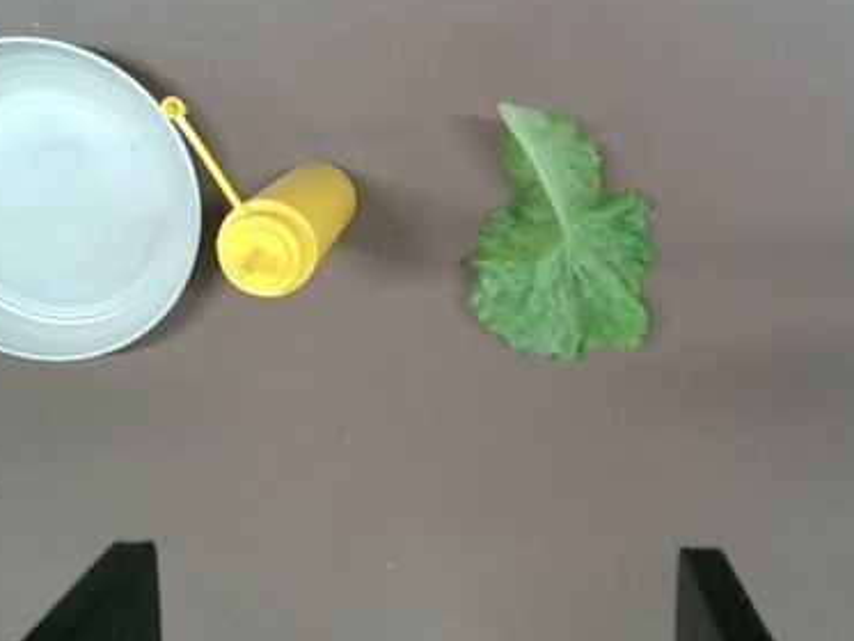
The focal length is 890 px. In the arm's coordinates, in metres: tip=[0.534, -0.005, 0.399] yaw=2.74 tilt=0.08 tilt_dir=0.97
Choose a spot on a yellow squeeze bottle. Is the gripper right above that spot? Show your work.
Yellow squeeze bottle: pixel (285, 232)
Where the gripper would land: (470, 218)
Error right in the image ≈ -0.082 m
Error up in the image ≈ 0.019 m
Image right, in the arm's axes = (cos(yaw), sin(yaw)) = (cos(2.74), sin(2.74)) = (-0.920, 0.391)
Image up, in the arm's axes = (-sin(yaw), cos(yaw)) = (-0.391, -0.920)
Move = error right × image right + error up × image up = -0.082 × (-0.920, 0.391) + 0.019 × (-0.391, -0.920) = (0.068, -0.050) m
New position = tip + move = (0.534, -0.005) + (0.068, -0.050) = (0.602, -0.055) m
Length of the move = √(0.068² + (-0.050)²) = 0.084 m
Lined up (within 0.02 m)? 0.084 ≥ 0.02, so no
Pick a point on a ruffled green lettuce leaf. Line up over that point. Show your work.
Ruffled green lettuce leaf: pixel (564, 255)
Where the gripper would land: (470, 218)
Error right in the image ≈ 0.057 m
Error up in the image ≈ -0.020 m
Image right, in the arm's axes = (cos(yaw), sin(yaw)) = (cos(2.74), sin(2.74)) = (-0.920, 0.391)
Image up, in the arm's axes = (-sin(yaw), cos(yaw)) = (-0.391, -0.920)
Move = error right × image right + error up × image up = 0.057 × (-0.920, 0.391) + (-0.020) × (-0.391, -0.920) = (-0.045, 0.041) m
New position = tip + move = (0.534, -0.005) + (-0.045, 0.041) = (0.489, 0.036) m
Length of the move = √((-0.045)² + 0.041²) = 0.061 m
Lined up already (within 0.02 m)? 0.061 ≥ 0.02, so no
